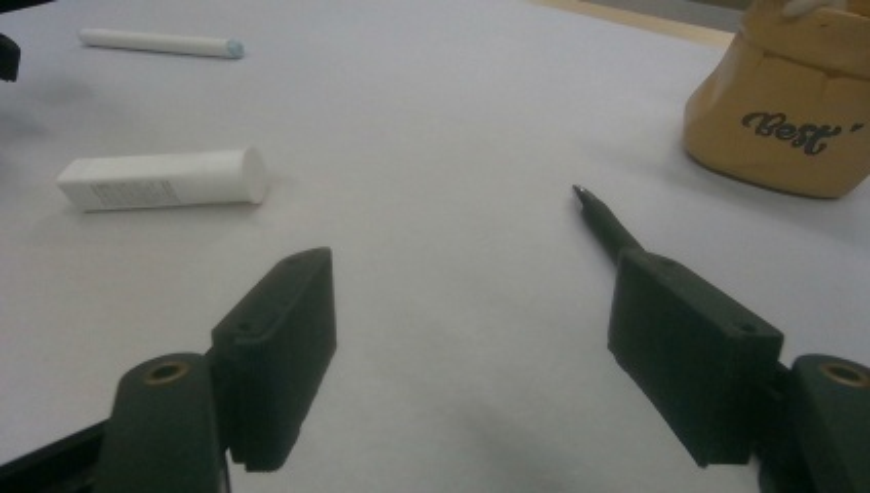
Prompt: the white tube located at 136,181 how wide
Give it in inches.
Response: 0.9 in

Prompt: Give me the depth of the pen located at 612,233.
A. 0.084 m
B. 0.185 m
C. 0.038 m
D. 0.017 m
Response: B.

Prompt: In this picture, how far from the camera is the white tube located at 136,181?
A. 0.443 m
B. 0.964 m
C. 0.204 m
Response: C.

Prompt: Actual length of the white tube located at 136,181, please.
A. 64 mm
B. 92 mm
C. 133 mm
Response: B.

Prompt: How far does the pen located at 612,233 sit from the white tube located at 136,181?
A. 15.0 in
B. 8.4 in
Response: B.

